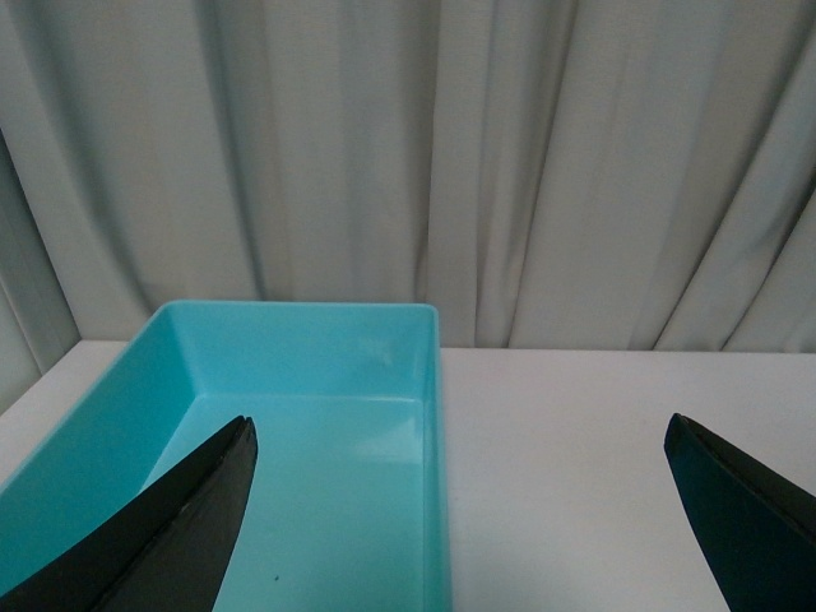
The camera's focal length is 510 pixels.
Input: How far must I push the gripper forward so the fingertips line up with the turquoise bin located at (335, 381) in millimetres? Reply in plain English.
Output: 304 millimetres ahead.
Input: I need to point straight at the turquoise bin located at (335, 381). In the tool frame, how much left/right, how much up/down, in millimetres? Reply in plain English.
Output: Move the gripper 75 millimetres left and 225 millimetres down.
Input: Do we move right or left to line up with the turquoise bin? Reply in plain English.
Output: It's left for the turquoise bin.
